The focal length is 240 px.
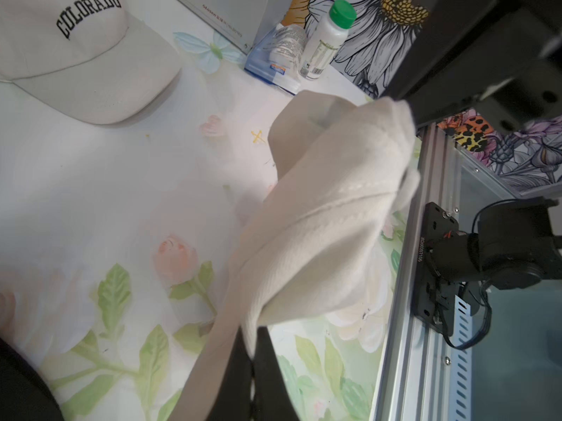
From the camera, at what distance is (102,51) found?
0.261 m

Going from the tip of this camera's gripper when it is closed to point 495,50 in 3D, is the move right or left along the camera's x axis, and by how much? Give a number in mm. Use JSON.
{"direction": "right", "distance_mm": 96}

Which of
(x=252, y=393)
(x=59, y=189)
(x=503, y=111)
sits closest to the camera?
(x=252, y=393)

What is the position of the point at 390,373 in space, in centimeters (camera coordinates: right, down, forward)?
(13.7, 19.6, 32.7)

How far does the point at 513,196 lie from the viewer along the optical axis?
61.0 cm

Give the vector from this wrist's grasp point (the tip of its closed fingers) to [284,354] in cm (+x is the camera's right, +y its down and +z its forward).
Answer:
(1.3, 10.3, 17.6)

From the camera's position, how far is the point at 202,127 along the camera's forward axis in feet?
1.031

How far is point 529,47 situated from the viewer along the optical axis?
0.100 m

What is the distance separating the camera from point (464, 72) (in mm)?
110

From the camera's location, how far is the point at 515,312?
469mm

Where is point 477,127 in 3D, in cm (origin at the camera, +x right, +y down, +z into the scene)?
(41.4, -16.8, 55.1)

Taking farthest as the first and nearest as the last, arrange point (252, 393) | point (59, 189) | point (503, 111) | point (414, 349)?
point (414, 349), point (59, 189), point (503, 111), point (252, 393)

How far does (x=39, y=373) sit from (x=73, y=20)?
1.079 ft

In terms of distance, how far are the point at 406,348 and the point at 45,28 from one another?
571mm

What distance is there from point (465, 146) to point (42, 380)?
0.788 m

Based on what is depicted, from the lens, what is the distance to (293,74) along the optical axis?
0.392 m

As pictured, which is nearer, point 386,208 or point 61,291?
point 386,208

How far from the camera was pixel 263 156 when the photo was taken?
0.343 m

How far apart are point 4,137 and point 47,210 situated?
0.088m

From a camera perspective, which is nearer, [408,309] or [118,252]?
[118,252]

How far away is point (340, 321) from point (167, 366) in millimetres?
207

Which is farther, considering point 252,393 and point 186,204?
point 186,204

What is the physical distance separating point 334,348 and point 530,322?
41.3 cm

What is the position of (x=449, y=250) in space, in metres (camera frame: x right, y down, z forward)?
(0.244, 0.054, 0.379)

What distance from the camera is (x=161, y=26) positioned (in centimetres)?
33.8

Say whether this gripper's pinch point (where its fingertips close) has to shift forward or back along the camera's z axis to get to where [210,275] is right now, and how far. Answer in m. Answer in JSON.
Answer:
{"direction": "forward", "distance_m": 0.165}

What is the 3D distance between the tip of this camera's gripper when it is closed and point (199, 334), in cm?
17.7
